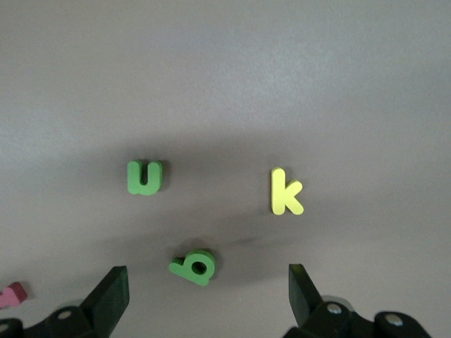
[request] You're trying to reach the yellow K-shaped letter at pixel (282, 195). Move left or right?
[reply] Right.
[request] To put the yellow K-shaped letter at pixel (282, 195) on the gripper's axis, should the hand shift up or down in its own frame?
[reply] Up.
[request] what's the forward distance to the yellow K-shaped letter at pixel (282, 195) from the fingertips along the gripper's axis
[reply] 0.032 m.
